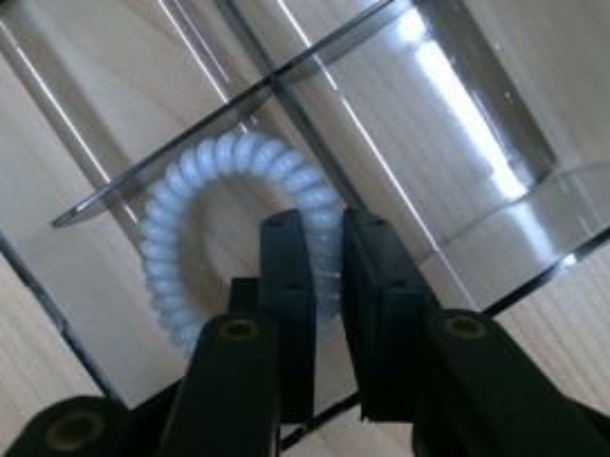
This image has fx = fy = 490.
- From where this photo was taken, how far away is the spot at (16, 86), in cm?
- Approximately 12.3 centimeters.
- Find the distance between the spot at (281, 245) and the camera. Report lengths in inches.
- About 3.4 inches from the camera.
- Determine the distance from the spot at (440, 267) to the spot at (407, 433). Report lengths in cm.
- About 5.1 centimeters, straight-line.
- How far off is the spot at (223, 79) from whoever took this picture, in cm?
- Around 12.7 centimeters.
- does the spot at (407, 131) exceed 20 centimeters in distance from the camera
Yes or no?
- No
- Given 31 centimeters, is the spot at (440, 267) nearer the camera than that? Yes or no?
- Yes
